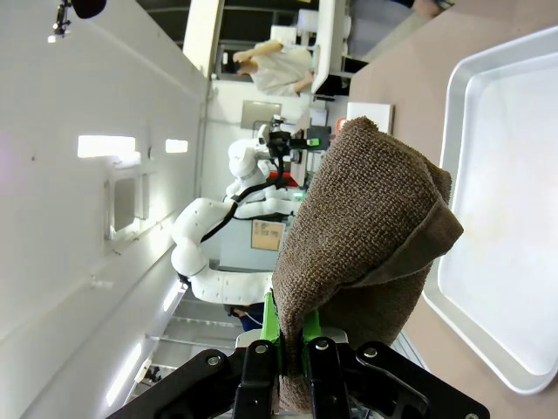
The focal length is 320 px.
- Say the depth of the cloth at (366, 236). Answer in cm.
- The camera is 10.5 cm from the cloth at (366, 236).
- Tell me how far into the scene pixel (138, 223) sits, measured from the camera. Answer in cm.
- Looks like 345.6 cm.
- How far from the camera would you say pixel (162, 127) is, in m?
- About 3.909 m from the camera.
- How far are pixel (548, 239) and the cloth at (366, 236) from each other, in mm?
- Estimated: 275 mm.
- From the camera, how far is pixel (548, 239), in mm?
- Around 237 mm.
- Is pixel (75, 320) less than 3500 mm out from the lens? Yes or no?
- Yes
